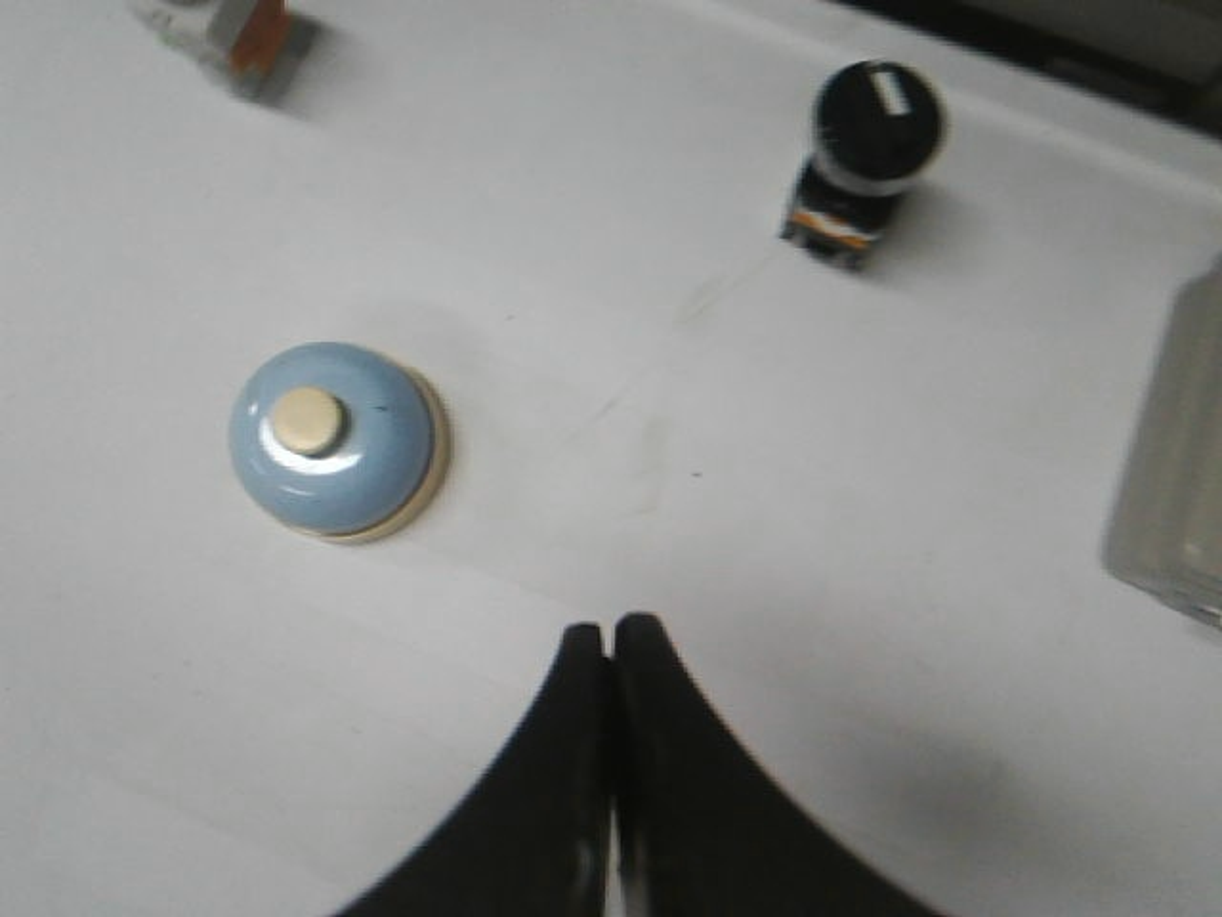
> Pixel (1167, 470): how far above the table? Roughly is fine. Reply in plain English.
Measured up from the table, pixel (1167, 470) is at 0.03 metres.
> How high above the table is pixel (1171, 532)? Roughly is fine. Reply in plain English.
Pixel (1171, 532) is 0.04 metres above the table.
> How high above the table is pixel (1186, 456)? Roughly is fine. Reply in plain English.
Relative to the table, the height of pixel (1186, 456) is 0.04 metres.
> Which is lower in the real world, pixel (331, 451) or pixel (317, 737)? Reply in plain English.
The one that's lower is pixel (317, 737).
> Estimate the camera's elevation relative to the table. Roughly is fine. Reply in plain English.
The camera is 0.30 metres above the table.
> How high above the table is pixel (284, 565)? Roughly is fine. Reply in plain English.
Measured up from the table, pixel (284, 565) is at 0.00 metres.
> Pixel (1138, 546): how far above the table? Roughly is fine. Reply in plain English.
Pixel (1138, 546) is 0.02 metres above the table.
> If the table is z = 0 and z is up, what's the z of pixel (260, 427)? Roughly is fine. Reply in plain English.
Pixel (260, 427) is 0.03 metres above the table.
